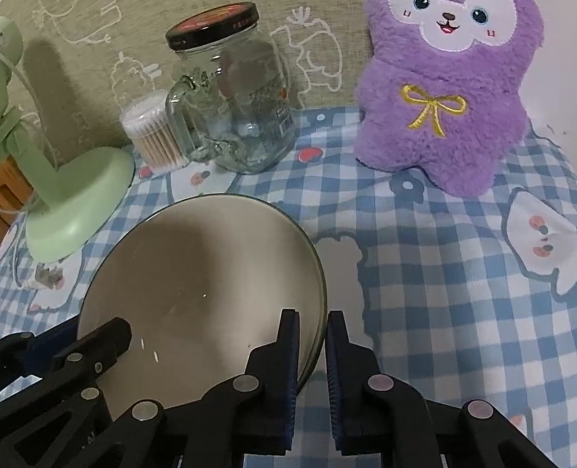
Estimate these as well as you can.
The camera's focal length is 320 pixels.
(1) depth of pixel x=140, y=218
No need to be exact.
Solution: Approx. 11 inches.
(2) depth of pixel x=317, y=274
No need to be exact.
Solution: Approx. 5 inches.
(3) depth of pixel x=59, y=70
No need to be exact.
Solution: Approx. 11 inches.
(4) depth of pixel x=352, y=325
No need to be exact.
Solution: Approx. 7 inches.
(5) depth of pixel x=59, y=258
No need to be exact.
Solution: Approx. 11 inches.
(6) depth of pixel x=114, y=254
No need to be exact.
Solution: Approx. 6 inches.
